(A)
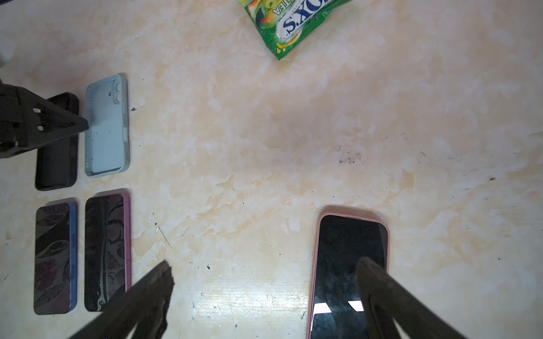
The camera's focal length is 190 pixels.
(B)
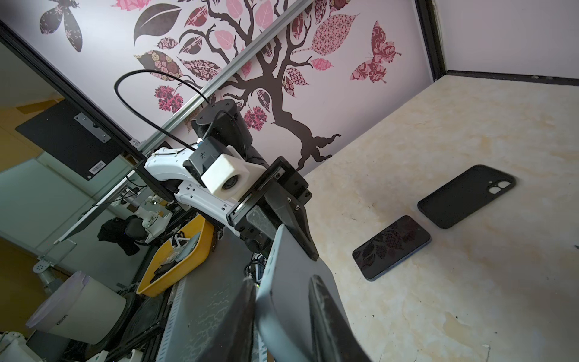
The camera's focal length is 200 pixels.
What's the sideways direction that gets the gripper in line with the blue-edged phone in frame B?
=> right
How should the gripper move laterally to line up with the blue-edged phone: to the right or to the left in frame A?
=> left
